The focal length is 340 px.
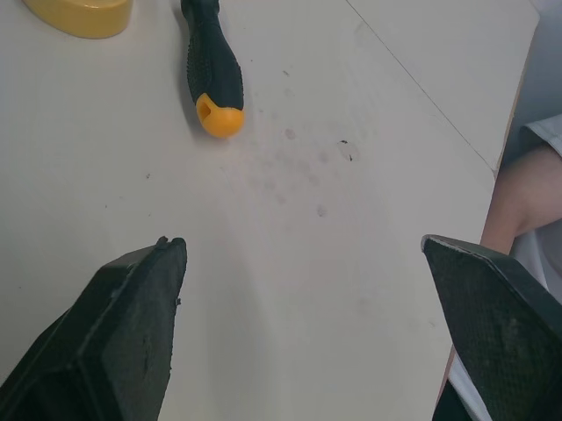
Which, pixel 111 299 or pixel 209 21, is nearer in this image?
pixel 111 299

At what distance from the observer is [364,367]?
18.3cm

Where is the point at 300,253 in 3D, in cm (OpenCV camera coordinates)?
(1.0, 2.3, 18.7)

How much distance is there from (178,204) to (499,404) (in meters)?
0.136

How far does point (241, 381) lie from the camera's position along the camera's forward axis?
148 mm

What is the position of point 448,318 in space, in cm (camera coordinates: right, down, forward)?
(4.3, 2.8, 8.9)

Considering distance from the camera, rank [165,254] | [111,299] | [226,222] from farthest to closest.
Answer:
[226,222] → [165,254] → [111,299]

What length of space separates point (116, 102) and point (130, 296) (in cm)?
12.7

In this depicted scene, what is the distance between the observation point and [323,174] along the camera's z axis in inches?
8.42

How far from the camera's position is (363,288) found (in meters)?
0.201

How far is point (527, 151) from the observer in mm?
464

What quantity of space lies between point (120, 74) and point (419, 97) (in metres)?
0.238

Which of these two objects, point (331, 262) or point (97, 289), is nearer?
point (97, 289)

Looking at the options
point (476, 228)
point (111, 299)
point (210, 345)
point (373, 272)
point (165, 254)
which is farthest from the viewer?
point (476, 228)

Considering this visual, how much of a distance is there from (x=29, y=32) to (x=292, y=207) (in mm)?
146

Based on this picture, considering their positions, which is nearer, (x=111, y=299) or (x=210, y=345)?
(x=111, y=299)

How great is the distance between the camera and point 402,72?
29.5 cm

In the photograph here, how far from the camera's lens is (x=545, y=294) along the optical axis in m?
0.062

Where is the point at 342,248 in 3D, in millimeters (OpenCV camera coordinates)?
(35, 22, 203)

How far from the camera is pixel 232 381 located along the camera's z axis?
0.478ft

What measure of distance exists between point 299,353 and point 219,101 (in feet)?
0.414

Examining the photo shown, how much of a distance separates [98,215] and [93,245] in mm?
13

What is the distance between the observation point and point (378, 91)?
0.269m
